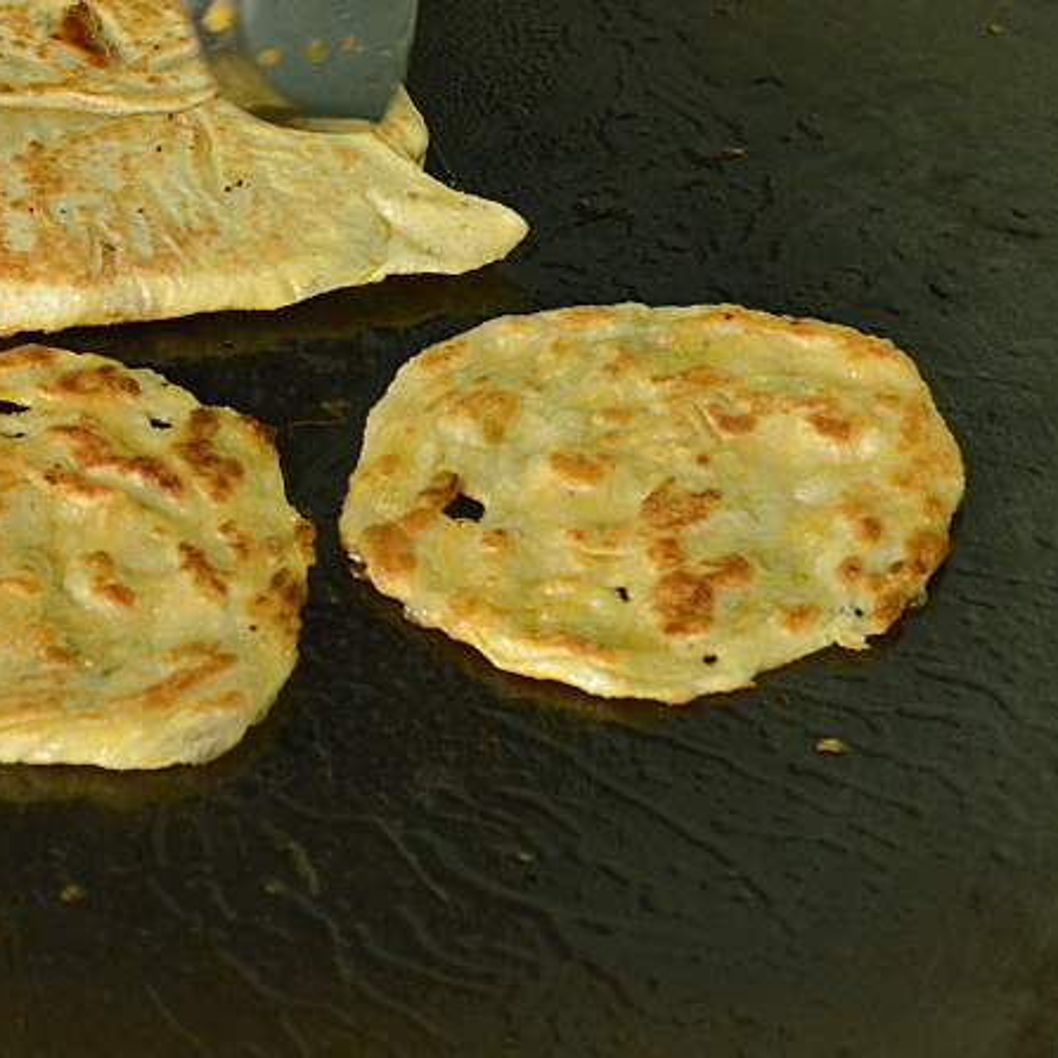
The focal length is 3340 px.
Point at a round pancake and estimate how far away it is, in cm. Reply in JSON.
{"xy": [656, 493], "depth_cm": 83.8}
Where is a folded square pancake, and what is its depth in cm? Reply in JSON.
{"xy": [110, 166], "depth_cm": 92.7}
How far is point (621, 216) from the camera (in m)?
0.92
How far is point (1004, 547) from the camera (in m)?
0.82
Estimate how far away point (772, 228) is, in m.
0.91
